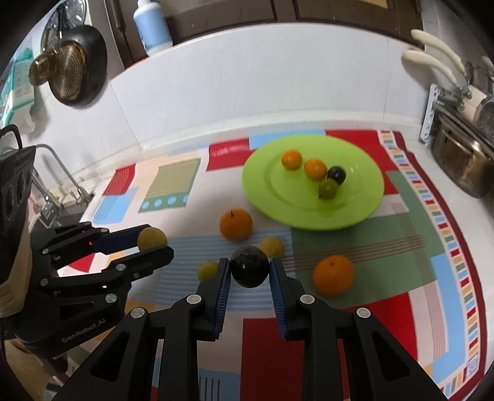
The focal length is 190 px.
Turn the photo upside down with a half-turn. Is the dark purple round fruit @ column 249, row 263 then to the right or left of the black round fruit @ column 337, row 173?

Right

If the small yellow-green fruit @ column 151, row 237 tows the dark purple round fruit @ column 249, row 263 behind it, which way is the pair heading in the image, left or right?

Left

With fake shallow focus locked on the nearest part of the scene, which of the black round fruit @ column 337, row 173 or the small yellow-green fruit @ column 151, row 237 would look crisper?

The small yellow-green fruit

